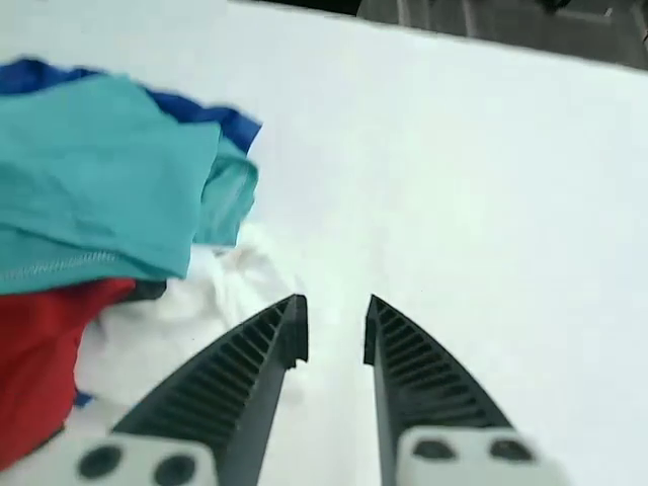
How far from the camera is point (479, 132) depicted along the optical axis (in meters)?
0.419

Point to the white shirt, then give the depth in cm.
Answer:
(191, 314), 32.3 cm

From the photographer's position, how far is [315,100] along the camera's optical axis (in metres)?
0.404

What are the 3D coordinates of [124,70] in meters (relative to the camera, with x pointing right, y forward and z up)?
(-0.177, 0.386, 0.146)

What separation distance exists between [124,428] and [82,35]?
16.42 inches

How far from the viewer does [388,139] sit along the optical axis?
40.1 centimetres

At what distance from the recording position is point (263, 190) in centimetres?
36.5

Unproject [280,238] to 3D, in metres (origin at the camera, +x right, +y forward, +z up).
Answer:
(-0.042, 0.353, 0.004)

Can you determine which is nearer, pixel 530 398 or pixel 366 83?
pixel 530 398

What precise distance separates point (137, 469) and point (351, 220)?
30.6 centimetres

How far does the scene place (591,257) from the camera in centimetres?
39.0

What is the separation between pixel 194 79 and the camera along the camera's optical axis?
0.393m

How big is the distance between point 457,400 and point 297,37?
0.408 metres

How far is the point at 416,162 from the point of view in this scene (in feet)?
1.301

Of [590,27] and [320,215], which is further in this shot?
[590,27]

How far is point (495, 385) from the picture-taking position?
1.109ft

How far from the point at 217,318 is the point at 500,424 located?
26.8cm

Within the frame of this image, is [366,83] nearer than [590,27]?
Yes
